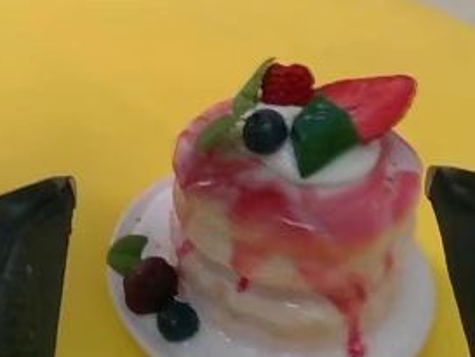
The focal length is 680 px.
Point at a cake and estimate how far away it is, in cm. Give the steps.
Location: (294, 173)
Endpoints: (278, 348), (307, 69)
Size in the image = sqrt((307 - 278)^2 + (348 - 69)^2) = 281 px
Actual size ≈ 9.2 cm
Depth = focal length * actual size / size in the image = 680 * 9.2 / 281 = 22.3 cm
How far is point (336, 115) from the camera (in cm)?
21.1
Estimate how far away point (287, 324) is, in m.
0.22
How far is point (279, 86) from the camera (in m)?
0.23
